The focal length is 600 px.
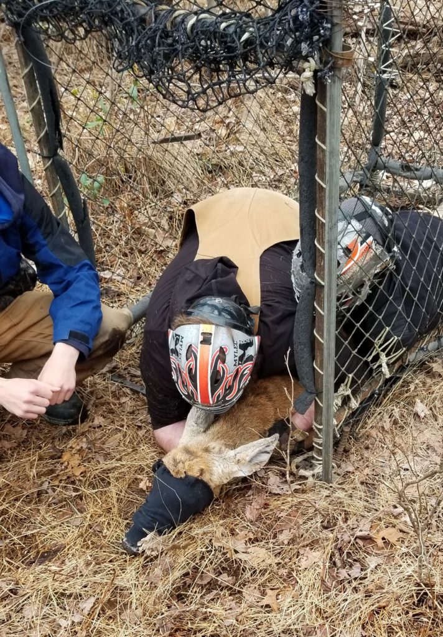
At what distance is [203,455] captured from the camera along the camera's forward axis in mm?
3213

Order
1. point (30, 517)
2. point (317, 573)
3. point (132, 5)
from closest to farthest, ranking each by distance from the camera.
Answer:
point (132, 5) → point (317, 573) → point (30, 517)

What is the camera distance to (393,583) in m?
2.82

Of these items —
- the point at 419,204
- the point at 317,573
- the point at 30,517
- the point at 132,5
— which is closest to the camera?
the point at 132,5

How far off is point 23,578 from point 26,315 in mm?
1495

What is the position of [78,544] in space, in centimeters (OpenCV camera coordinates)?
(-79, 125, 330)

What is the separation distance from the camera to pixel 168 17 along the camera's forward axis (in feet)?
7.59

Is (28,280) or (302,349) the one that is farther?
(28,280)

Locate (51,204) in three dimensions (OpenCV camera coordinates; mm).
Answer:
(-1085, -731, 3812)

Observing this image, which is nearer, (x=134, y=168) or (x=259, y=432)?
(x=259, y=432)

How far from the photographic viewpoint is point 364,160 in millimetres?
5941

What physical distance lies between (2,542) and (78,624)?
0.72m

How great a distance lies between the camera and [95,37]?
3.20 m

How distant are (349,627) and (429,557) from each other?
521 mm

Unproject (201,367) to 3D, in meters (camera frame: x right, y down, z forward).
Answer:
(-0.10, 0.24, 2.89)

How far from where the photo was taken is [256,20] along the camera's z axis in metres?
2.10

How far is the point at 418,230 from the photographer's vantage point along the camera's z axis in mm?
3947

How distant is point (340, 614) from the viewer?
276cm

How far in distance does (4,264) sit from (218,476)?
165cm

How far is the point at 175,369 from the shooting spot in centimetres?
305

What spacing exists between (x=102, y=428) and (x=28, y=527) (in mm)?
826

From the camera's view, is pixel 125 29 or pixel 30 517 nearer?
pixel 125 29

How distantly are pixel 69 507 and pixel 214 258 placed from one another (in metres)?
1.71
